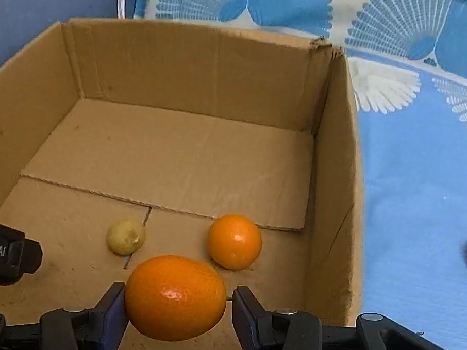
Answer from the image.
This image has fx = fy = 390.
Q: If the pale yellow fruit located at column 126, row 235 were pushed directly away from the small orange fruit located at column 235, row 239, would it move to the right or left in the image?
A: Left.
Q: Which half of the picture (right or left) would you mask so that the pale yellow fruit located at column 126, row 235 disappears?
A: Left.
